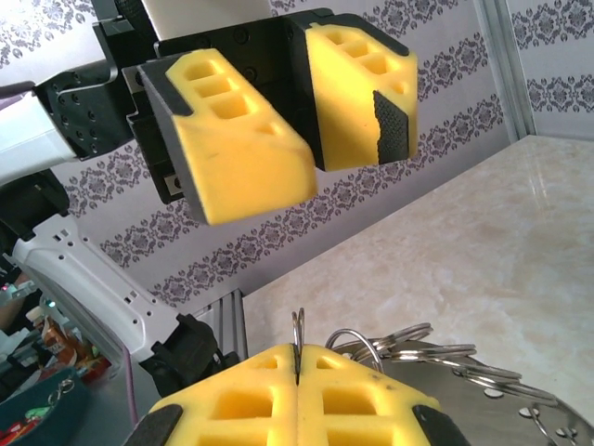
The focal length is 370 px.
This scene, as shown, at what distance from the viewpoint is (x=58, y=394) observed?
63.0 cm

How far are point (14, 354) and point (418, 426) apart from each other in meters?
1.429

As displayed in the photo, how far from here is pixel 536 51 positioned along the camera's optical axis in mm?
692

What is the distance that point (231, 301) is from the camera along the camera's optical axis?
2.556 feet

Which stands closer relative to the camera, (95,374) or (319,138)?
(319,138)

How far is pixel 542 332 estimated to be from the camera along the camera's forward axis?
1.271 ft

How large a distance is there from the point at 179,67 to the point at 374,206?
731 millimetres

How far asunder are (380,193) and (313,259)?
21.3 centimetres

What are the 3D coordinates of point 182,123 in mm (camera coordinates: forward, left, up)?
(94, 30, 27)

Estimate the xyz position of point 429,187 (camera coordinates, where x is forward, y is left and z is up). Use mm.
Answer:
(829, -300, 90)

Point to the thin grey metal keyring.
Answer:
(422, 346)

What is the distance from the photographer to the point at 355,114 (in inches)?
5.03

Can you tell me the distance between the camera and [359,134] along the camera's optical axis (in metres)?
0.129

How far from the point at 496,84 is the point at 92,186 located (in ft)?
2.802

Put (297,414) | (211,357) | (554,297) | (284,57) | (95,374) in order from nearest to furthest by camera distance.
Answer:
(297,414) → (284,57) → (554,297) → (211,357) → (95,374)

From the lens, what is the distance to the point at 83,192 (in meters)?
0.690

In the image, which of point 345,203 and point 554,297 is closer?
point 554,297

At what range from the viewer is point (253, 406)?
0.240ft
